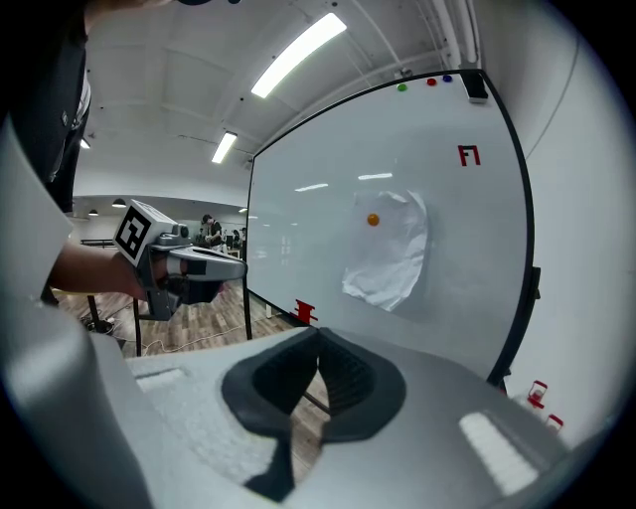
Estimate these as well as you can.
Prompt: Depth ordering question: the sheet at [390, 250] in front of pixel [243, 195] relative to the camera? Reply YES or NO.
Response: YES

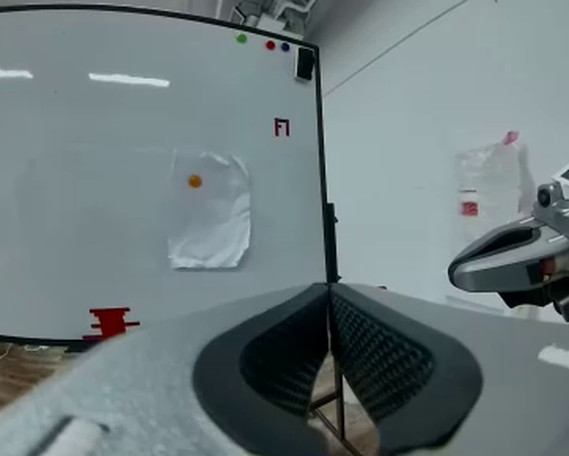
Prompt: Depth ordering question: pixel [329, 114] in front of the sheet at [211, 213] relative to the camera? Reply YES or NO.
Response: NO

